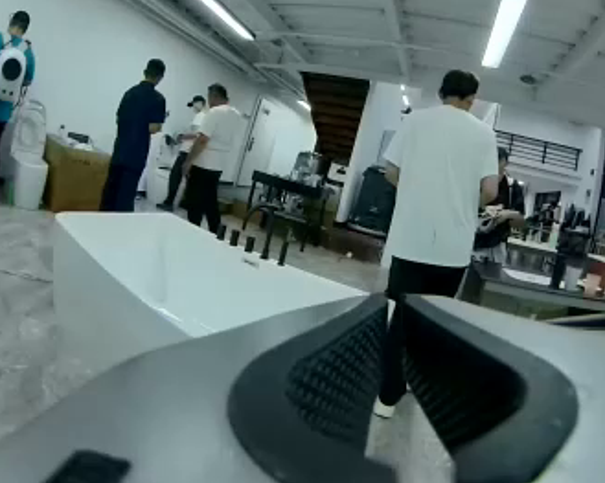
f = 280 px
Find the real distance, not the image one, between the spot at 339,219 and the spot at 541,280. Report lengths in metres. Round it. Answer in a sentence.
The distance is about 3.2 m.
How far into the scene is the spot at 541,280, counting from the camera in metres? Round it. Tell me briefly.
Around 1.2 m.
Which sits in front relative to the camera, the spot at 517,39 or the spot at 251,230? Tell me briefly.
Closer: the spot at 517,39
Looking at this photo, what's the depth of the spot at 339,219 in metres? Round it. Answer in a sentence.
The depth is 4.3 m.
For this image, determine the depth of the spot at 206,247. Report lengths in metres. Round it. Tell me briefly.
Roughly 1.6 m from the viewpoint.
Which is further into the scene, the spot at 166,217 or the spot at 184,116? Answer in a sentence.
The spot at 184,116 is deeper.
Give the 3D distance separating the spot at 251,230 and the spot at 517,39. Report lengths in metres. Round it. Tell me briefly.
About 4.3 m apart.
Estimate the distance that separates the spot at 184,116 and the spot at 206,247. Report lengths in metres. Round it. Tell me briefly.
roughly 3.7 m
